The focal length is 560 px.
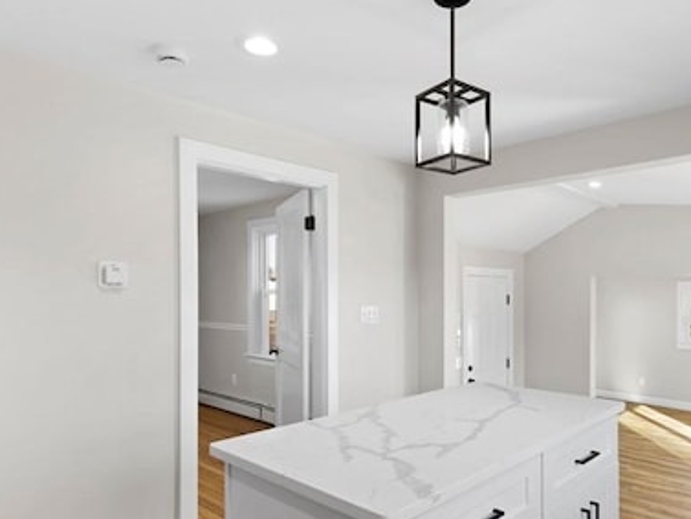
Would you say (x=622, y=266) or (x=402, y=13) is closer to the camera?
(x=402, y=13)

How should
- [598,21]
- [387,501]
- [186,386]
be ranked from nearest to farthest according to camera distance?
[387,501], [598,21], [186,386]

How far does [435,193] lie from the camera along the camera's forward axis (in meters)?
4.14

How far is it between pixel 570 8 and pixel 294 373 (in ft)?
9.17

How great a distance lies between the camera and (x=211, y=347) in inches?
263

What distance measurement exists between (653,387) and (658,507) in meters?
3.79

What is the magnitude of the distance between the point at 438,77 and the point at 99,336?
195 centimetres

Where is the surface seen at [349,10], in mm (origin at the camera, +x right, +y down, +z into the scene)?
(25, -873, 2059)

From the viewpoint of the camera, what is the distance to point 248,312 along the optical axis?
19.9ft

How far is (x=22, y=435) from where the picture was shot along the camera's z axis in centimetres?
247

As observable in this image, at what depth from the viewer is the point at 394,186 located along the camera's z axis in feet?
13.5

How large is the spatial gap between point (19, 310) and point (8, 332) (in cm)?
10

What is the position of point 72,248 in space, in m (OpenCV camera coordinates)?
(-1.18, -0.04, 2.65)

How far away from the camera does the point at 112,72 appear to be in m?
2.72

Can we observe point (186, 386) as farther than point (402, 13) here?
Yes

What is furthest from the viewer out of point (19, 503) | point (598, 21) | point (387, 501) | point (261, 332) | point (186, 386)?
point (261, 332)

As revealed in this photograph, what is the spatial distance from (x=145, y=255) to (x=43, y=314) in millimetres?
513

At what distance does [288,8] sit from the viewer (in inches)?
82.0

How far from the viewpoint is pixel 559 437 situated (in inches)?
65.3

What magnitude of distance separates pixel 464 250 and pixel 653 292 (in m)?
2.59

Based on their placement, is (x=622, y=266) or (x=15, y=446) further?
(x=622, y=266)

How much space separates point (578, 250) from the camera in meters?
6.63

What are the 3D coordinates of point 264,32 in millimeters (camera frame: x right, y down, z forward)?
(-294, -864, 2275)
